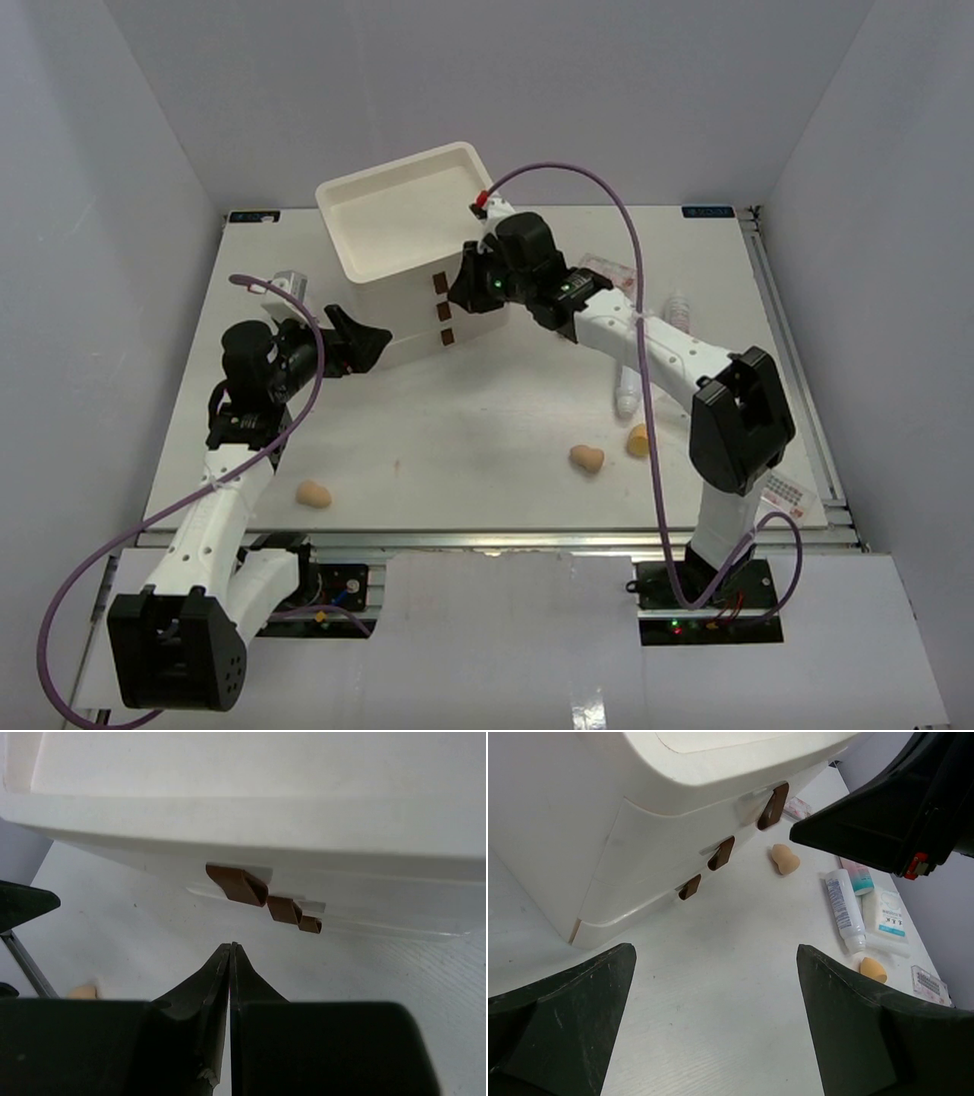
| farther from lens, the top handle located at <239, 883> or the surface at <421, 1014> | the surface at <421, 1014> |
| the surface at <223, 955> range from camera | 126 mm |
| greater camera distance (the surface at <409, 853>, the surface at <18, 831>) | the surface at <18, 831> |
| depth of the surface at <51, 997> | 494 mm |
